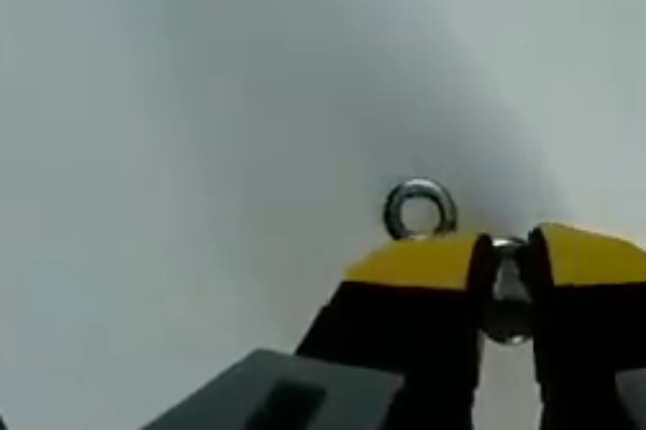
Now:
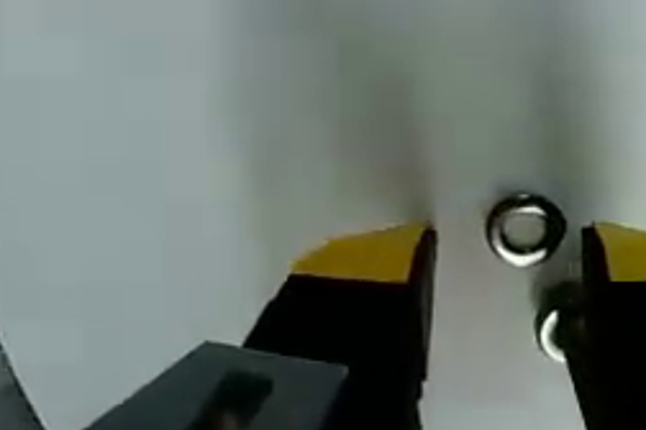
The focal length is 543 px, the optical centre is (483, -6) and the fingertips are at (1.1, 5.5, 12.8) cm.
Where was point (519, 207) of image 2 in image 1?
[409, 199]
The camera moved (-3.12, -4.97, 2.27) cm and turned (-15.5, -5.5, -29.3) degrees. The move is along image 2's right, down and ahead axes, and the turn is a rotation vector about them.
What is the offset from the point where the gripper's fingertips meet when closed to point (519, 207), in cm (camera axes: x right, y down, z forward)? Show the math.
Match in image 1: (409, 199)
Lens distortion: small
Corrected for the turn = (409, 199) rotated by (15.5, 5.5, 29.3) degrees = (413, 3)
Parallax in y = 3 - 207 = -204 px
Pixels from centre = 3 - (-6) = 9 px
Depth = (focal length * move down - pixels from centre * move ahead) / parallax = (543 * (-4.97) - 9 * 2.27) / (-204) = (-2698.71 - 20.43) / (-204) = -2719.14 / (-204) = 13.3 cm
Right of the camera ~ 0.9 cm
Down from the camera ~ 5.6 cm
From the fingertips = (right, down, depth) - fingertips = (0.9, 5.6, 13.3) - (1.1, 5.5, 12.8) = (-0.2, 0.1, 0.5) cm
Between the fingers? maybe
